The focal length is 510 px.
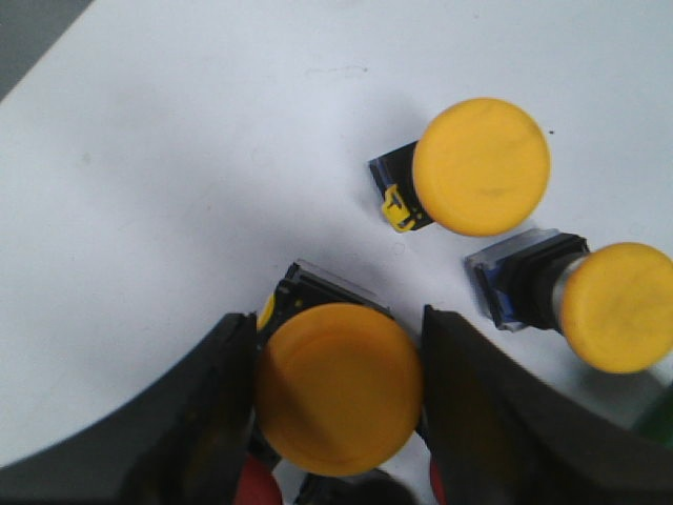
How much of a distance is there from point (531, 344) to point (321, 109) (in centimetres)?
13.3

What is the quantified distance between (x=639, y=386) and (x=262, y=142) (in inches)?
7.64

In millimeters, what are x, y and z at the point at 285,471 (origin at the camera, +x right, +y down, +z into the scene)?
(-21, 100, 214)

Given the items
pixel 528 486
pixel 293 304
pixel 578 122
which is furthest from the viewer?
pixel 578 122

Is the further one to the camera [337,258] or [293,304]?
[337,258]

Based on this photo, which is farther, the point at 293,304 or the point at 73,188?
the point at 73,188

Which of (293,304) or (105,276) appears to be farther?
(105,276)

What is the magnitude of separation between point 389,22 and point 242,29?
58mm

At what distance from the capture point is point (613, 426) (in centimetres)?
7.3

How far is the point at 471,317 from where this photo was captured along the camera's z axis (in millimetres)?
218

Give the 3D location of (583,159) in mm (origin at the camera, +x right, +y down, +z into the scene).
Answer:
(104, -29, 219)

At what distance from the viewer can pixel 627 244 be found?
14.7 centimetres

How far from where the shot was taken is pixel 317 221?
20.8 centimetres

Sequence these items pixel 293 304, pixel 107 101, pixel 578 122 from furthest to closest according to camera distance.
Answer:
pixel 578 122
pixel 107 101
pixel 293 304

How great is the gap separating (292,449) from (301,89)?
0.447ft

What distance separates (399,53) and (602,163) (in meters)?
0.098

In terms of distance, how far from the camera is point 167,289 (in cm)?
20.3

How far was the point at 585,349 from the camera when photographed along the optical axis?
14.6cm

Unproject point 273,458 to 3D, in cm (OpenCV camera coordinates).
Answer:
(-2.0, 7.1, 16.1)

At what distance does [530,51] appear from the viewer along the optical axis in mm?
213

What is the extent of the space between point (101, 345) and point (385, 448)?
0.133 metres

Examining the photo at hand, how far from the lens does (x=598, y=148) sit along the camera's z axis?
219mm

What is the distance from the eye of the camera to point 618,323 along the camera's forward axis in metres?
0.145
